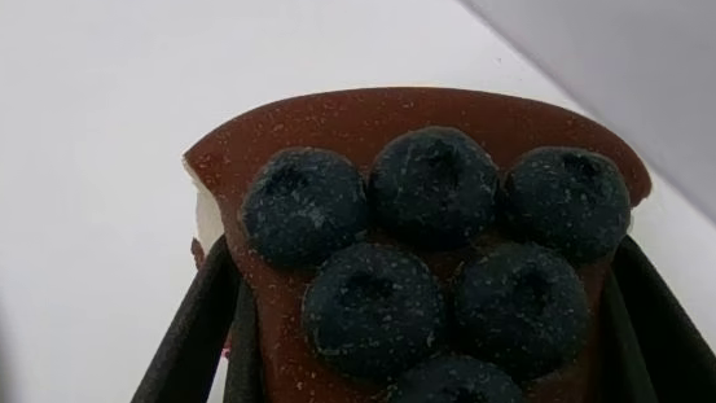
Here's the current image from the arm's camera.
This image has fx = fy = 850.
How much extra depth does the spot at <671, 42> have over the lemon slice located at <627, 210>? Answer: I can't find the lemon slice in this picture.
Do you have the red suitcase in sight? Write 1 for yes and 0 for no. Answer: 0
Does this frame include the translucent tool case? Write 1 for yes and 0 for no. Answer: 0
